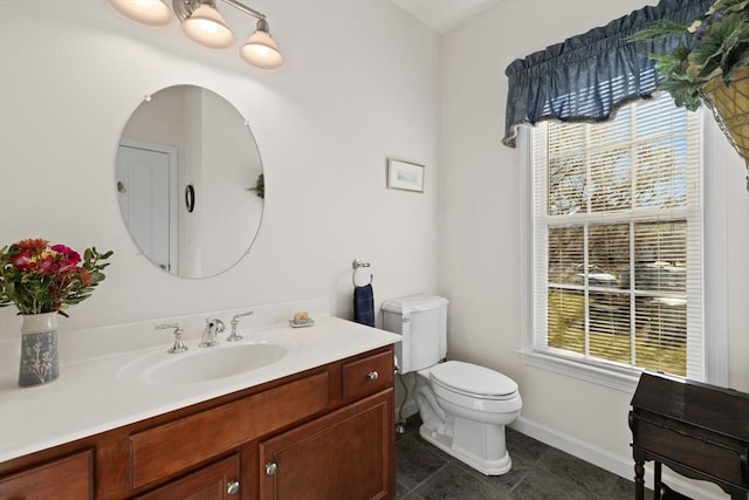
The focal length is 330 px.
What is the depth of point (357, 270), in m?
2.062
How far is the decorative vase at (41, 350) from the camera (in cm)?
97.8
